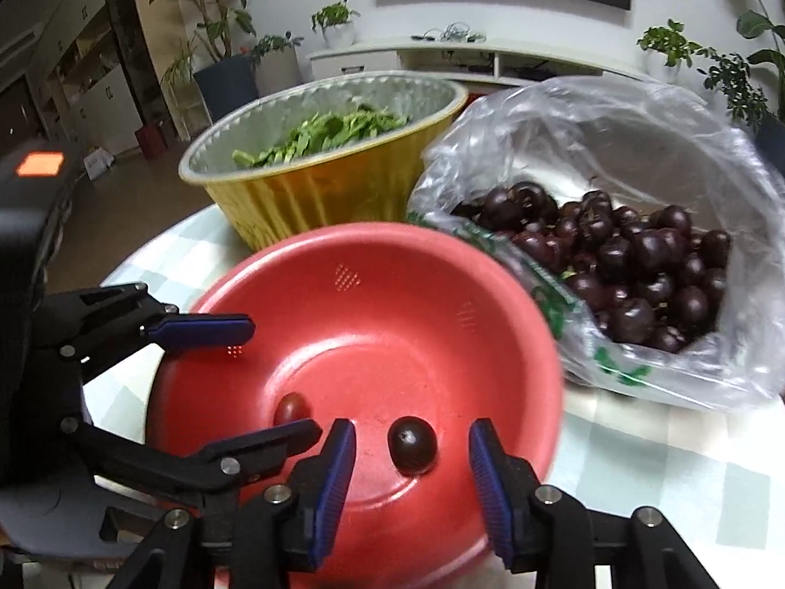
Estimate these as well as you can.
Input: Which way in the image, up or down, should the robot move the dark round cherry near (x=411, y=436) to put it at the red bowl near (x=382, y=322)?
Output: Up
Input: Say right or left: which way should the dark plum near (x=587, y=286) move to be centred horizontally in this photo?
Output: Left
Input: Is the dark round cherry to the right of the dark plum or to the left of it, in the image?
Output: Left
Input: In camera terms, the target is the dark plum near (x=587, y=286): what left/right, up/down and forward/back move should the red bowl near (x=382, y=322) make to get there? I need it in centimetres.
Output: Right by 11.5 cm; up by 1.9 cm; back by 3.6 cm
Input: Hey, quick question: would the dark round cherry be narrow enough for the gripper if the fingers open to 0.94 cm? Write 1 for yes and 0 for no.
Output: 0
